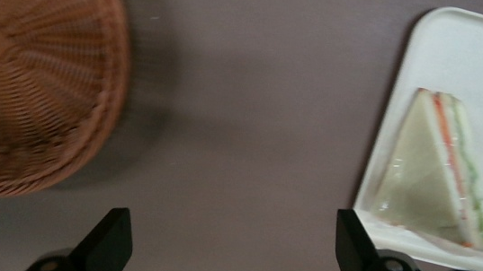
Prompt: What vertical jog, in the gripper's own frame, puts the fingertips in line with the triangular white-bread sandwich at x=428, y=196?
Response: down by 6.3 cm

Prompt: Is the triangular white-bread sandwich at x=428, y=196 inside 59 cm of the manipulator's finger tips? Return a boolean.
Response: true

